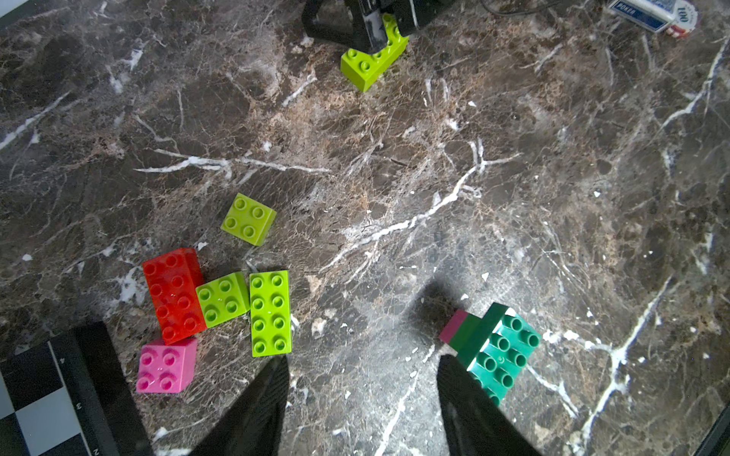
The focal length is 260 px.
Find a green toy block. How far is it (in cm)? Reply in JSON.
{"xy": [270, 284], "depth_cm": 21.7}
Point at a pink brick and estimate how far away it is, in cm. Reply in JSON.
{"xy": [165, 361], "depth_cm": 19.2}
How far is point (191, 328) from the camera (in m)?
0.198
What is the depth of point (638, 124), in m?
0.283
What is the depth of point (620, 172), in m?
0.274
